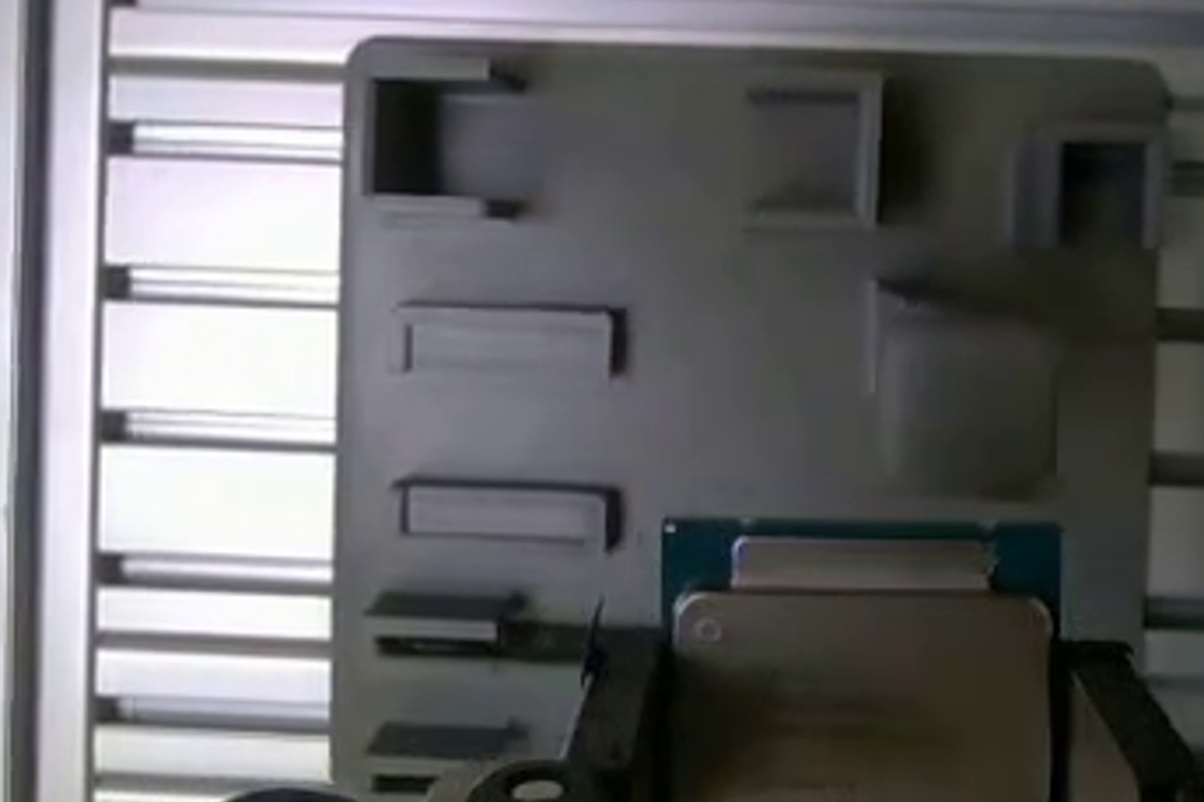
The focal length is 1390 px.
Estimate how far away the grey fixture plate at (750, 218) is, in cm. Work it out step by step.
True size ≈ 21.6 cm
Edges: (342, 414), (1150, 433)
Size in the image = √((1150 − 342)² + (433 − 414)²) = 808 px
Distance = focal length × true size / size in the image = 1390 × 21.6 / 808 = 37.2 cm
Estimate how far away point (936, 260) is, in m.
0.366
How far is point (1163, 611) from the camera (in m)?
0.375
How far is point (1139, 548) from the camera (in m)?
0.370
